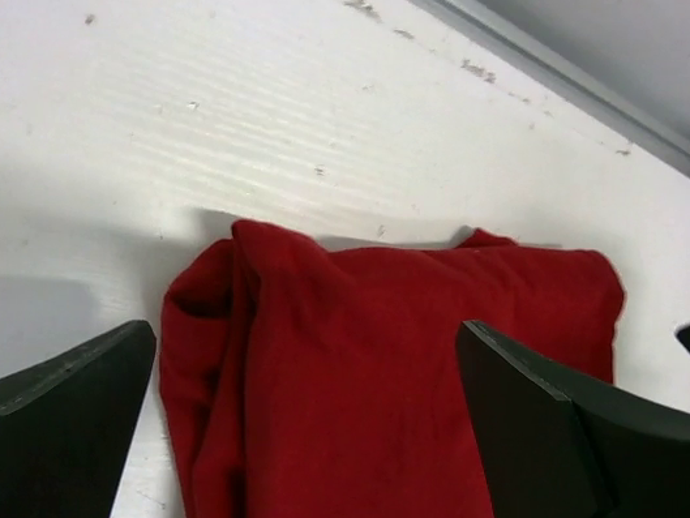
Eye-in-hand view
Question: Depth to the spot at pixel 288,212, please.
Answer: ~22.1 cm

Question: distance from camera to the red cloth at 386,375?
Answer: ~22.2 cm

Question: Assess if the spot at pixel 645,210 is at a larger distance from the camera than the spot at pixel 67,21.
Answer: yes

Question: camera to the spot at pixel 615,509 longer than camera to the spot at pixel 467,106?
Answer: no

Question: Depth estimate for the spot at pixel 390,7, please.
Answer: ~24.9 cm

